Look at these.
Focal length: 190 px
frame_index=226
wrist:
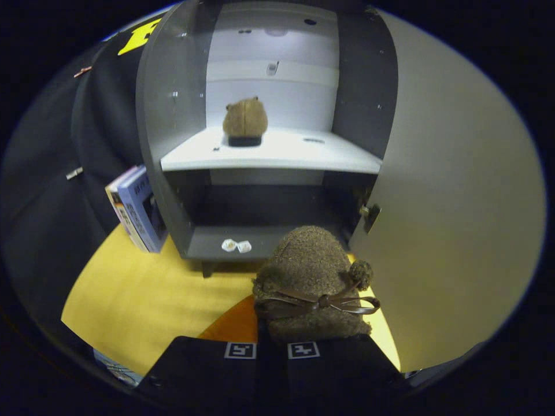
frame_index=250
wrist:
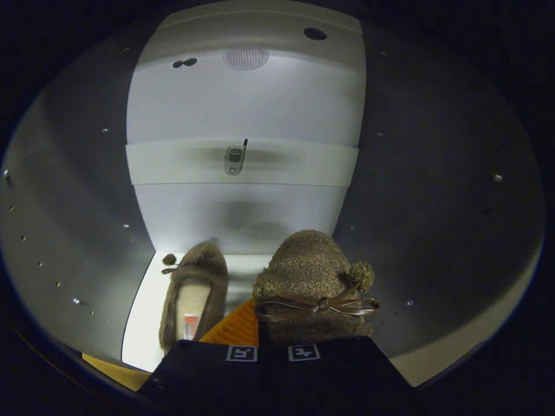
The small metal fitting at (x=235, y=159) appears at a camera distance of 9.7 inches.
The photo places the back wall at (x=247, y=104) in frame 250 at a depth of 8.1 inches.
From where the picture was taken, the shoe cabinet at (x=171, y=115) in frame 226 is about 8.9 inches away.
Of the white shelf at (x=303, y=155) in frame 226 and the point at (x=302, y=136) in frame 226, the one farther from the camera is the point at (x=302, y=136) in frame 226.
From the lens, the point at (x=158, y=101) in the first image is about 7.0 inches away.
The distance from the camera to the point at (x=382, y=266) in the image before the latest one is 10.4 inches.
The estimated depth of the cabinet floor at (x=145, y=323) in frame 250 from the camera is 6.5 inches.
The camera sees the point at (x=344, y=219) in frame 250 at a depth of 11.5 inches.
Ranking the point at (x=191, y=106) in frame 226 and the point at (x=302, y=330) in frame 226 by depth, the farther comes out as the point at (x=191, y=106) in frame 226.
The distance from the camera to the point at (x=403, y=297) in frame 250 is 5.7 inches.
